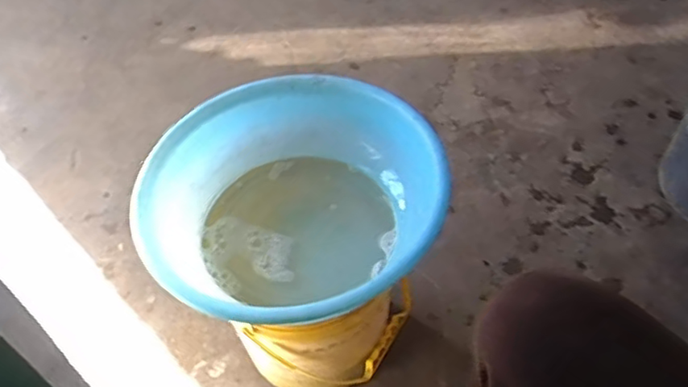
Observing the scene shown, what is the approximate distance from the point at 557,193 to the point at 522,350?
722 mm

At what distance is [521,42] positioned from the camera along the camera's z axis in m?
1.390

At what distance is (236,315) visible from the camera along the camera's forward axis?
0.570m

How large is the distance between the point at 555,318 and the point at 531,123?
0.848 meters

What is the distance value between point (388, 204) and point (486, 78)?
67.8 cm

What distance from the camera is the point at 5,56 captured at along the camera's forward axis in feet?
4.803

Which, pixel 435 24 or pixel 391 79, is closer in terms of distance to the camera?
pixel 391 79

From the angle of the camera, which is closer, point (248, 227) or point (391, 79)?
point (248, 227)

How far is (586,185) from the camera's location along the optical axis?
112.1cm

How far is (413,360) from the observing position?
91.0cm

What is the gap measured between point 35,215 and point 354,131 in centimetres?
69.1

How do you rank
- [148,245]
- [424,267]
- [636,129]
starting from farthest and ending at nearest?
[636,129], [424,267], [148,245]

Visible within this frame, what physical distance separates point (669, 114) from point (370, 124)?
0.787 meters

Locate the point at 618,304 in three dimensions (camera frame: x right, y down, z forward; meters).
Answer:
(0.210, 0.085, 0.456)

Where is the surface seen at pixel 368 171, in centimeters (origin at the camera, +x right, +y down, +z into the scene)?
(3.3, -2.9, 79.3)

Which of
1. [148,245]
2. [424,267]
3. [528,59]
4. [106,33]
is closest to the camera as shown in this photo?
[148,245]

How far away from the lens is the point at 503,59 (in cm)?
136.2

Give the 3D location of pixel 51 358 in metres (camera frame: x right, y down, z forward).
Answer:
(-0.214, 0.120, 0.436)

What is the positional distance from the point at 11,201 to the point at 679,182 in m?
1.234

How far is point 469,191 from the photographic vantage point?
1115 millimetres

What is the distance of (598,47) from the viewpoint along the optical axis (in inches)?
54.25

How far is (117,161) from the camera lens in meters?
1.203
